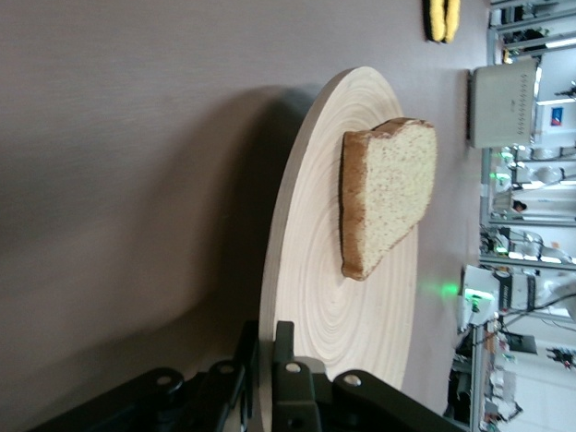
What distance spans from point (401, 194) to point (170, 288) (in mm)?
194

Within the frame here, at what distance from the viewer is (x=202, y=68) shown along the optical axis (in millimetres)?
177

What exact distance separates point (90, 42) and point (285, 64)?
134 mm

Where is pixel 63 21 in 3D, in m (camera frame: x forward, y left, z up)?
(0.123, 0.077, 0.066)

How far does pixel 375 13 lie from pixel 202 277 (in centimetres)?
34.3

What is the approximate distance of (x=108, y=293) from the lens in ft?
0.459

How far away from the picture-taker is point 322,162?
21.1cm

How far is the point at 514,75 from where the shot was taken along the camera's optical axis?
102.1 centimetres

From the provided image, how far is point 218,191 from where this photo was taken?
0.624 feet

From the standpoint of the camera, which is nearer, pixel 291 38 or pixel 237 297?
pixel 237 297

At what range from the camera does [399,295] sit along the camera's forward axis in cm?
35.4

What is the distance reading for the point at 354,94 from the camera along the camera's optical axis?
22.2cm

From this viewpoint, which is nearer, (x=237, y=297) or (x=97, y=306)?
(x=97, y=306)

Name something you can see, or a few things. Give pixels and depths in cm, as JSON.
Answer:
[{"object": "plate", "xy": [315, 272], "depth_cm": 22.9}, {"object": "bread", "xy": [388, 194], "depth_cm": 26.5}]

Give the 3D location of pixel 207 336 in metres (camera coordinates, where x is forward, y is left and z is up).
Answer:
(0.187, 0.042, -0.063)

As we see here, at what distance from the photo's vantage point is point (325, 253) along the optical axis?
240 mm

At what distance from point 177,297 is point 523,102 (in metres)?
1.182

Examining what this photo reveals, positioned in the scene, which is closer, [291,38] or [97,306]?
[97,306]
